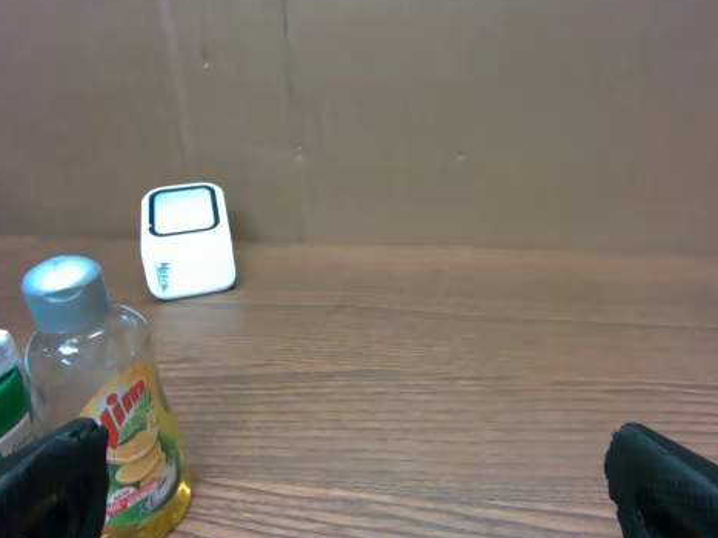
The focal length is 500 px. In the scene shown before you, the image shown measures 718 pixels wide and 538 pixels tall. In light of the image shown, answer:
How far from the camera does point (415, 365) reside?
415mm

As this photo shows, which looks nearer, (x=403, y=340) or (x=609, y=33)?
(x=403, y=340)

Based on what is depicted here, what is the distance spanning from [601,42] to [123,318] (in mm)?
518

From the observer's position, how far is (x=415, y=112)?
1.856 feet

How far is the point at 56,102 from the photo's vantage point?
0.630 meters

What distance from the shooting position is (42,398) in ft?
0.771

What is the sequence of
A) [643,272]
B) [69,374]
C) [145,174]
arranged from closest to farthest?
1. [69,374]
2. [643,272]
3. [145,174]

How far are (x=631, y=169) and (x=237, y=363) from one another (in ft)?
1.549

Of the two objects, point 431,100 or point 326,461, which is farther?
point 431,100

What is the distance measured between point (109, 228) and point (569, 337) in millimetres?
605

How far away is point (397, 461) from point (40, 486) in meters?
0.276

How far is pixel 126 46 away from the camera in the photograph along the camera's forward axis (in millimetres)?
584

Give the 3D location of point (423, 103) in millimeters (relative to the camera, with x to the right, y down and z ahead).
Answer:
(73, -187, 560)

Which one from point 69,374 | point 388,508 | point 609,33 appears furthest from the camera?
point 609,33

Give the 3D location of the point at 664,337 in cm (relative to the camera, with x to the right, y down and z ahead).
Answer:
(27.2, 6.1, 43.4)

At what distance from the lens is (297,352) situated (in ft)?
1.434

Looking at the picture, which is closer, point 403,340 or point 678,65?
point 403,340

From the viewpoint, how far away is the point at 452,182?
0.594 m

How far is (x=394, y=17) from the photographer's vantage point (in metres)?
0.526

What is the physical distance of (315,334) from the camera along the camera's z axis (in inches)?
18.15

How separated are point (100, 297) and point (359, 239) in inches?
17.24

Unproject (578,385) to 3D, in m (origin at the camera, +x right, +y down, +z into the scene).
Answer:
(0.171, 0.090, 0.383)

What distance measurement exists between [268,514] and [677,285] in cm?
46.9
